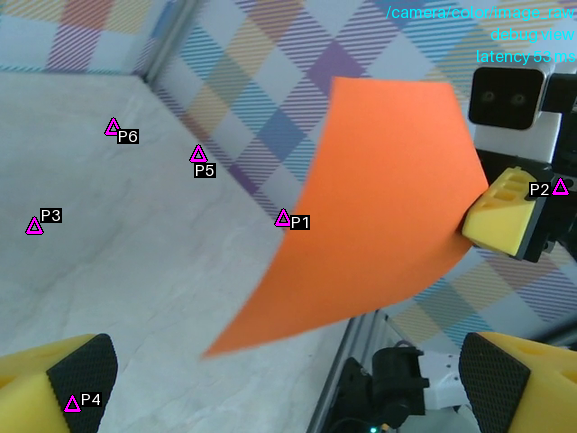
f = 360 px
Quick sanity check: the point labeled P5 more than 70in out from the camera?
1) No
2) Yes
1
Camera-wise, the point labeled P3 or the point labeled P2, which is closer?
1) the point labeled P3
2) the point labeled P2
2
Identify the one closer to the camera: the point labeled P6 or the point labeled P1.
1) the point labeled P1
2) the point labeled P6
2
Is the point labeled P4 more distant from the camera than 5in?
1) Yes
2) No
2
